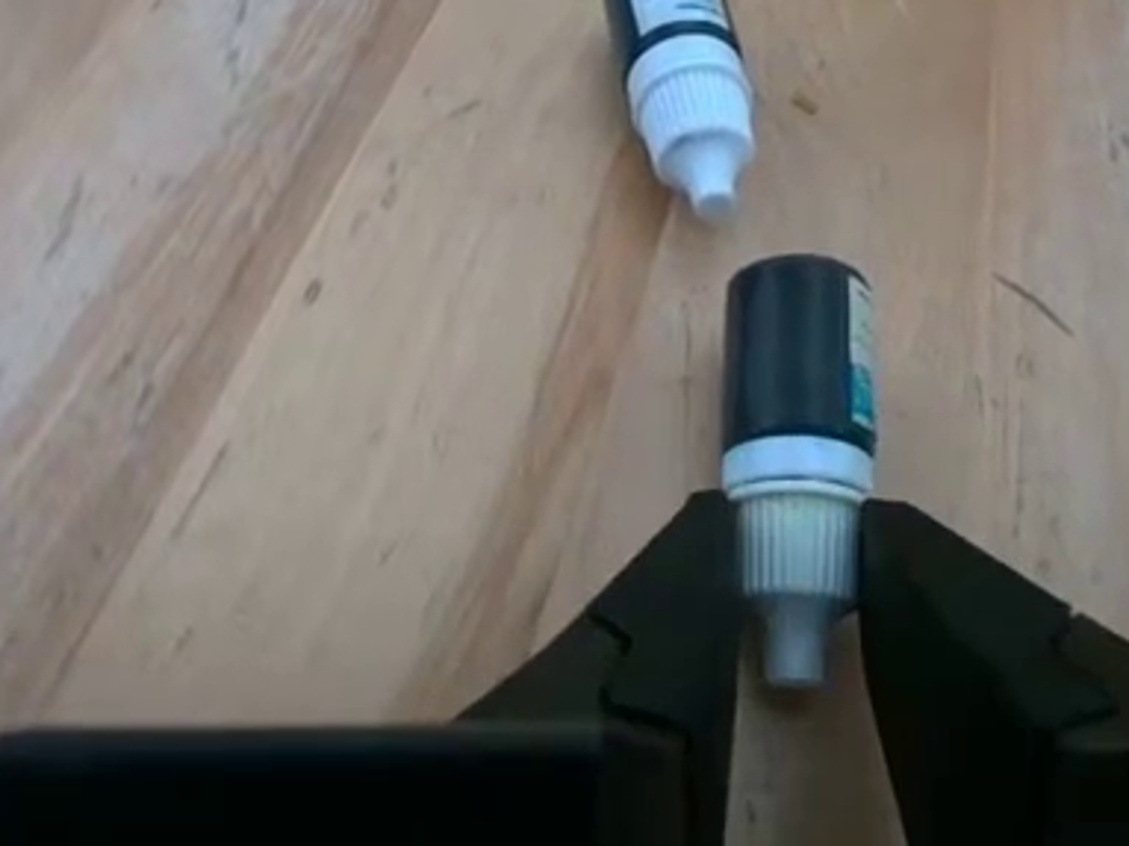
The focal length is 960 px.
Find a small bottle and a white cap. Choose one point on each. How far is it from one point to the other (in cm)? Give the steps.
Small bottle: pixel (667, 4), depth ≈ 14.0 cm
White cap: pixel (691, 95), depth ≈ 13.4 cm
Gap in the image plane ≈ 1.6 cm
Depth gap = 14.0 − 13.4 = 0.6 cm
Distance = √(gap in the image plane² + depth gap²) = √(1.6² + 0.6²) = 1.7 cm
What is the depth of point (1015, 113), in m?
0.160
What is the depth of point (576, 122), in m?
0.150
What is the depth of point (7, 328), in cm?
12.3
